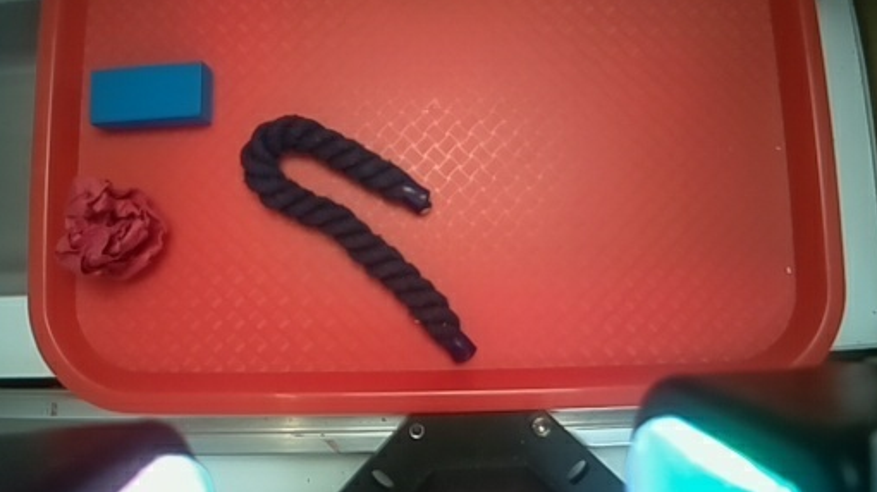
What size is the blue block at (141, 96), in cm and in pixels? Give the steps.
Physical size ≈ 6.2 cm
Endpoints: (91, 99), (212, 93)
Apparent size = √((212 - 91)² + (99 - 93)²) = 121 px
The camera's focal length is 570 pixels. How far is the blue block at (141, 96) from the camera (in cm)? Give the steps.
Distance from the camera = focal length · physical size / apparent size = 570 · 6.2 / 121 = 29.2 cm
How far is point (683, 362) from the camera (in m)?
0.279
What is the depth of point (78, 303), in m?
0.282
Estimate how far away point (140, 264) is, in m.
0.265
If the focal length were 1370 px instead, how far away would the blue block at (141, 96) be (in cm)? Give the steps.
Distance from the camera = focal length · physical size / apparent size = 1370 · 6.2 / 121 = 70.2 cm
